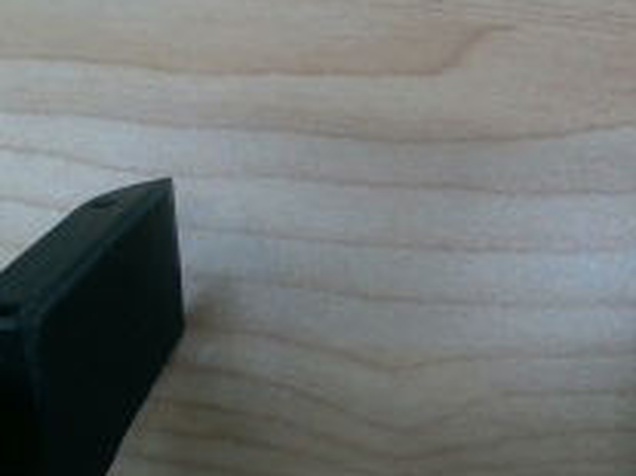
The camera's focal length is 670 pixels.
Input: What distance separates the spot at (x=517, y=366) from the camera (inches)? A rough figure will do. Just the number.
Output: 4
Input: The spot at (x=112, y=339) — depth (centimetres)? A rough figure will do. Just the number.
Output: 7
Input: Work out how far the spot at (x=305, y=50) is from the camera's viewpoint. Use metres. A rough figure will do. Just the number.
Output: 0.12
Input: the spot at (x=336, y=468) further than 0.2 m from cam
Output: nope
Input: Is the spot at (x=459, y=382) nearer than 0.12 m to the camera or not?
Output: yep
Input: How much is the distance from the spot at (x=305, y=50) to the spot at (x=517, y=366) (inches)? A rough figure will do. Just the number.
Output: 3
